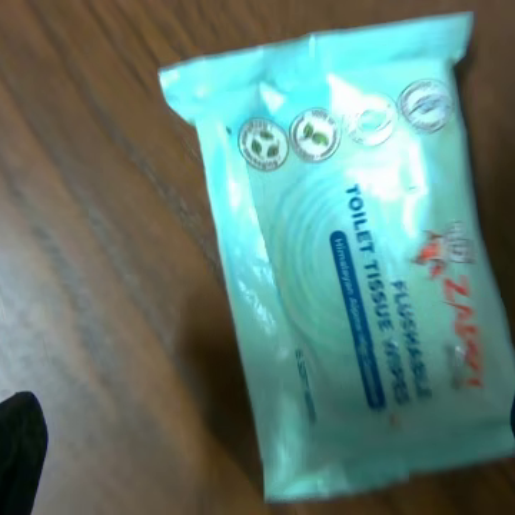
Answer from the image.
How far should the jaws open to grab the mint pouch (m)? Round it.
0.07 m
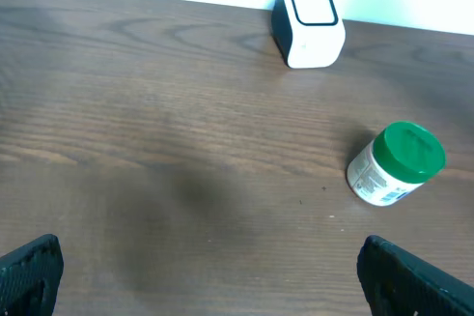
How far should the jaws open to grab the small bottle (m)? Round it.
0.06 m
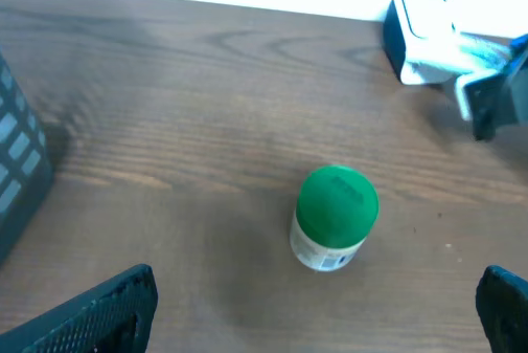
How far should the jaws open to grab the green-lidded jar (m)? Round it.
0.06 m
